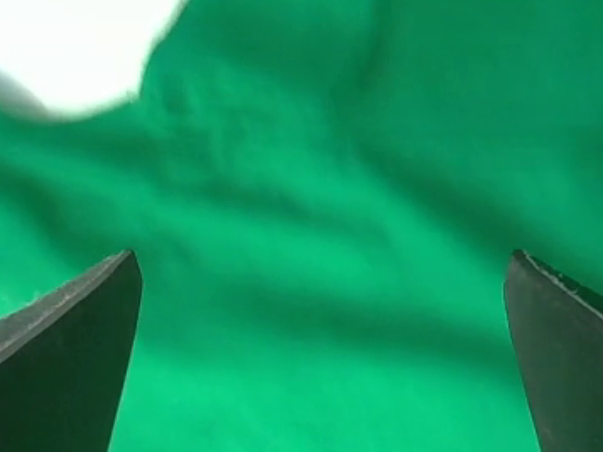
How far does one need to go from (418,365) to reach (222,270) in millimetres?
73

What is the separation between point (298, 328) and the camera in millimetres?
226

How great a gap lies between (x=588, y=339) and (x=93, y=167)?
0.185 m

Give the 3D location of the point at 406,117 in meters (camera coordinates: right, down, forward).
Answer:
(0.028, -0.029, 0.173)

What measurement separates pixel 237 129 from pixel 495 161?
0.078m

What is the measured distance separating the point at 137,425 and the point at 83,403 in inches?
7.46

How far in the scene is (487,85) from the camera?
160 millimetres

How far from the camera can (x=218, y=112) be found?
0.658 ft

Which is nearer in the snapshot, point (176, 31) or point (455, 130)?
point (455, 130)

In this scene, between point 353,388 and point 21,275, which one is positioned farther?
point 21,275

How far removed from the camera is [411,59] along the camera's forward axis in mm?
166

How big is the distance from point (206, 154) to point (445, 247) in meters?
0.080

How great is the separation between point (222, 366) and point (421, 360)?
82mm

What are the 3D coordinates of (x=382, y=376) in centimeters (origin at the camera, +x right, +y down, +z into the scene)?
(2.7, 4.9, 21.8)

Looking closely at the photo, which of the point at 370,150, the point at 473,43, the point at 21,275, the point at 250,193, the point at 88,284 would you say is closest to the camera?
the point at 88,284

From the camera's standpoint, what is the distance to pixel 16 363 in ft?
0.308

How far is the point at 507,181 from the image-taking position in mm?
168

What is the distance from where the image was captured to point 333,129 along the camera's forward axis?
0.609 feet

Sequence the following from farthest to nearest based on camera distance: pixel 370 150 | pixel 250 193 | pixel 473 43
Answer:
pixel 250 193, pixel 370 150, pixel 473 43

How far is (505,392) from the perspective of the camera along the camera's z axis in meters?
0.197

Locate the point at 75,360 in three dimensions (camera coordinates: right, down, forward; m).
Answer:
(-0.038, 0.023, 0.115)

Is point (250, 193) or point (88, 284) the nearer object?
point (88, 284)

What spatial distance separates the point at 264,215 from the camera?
211 mm
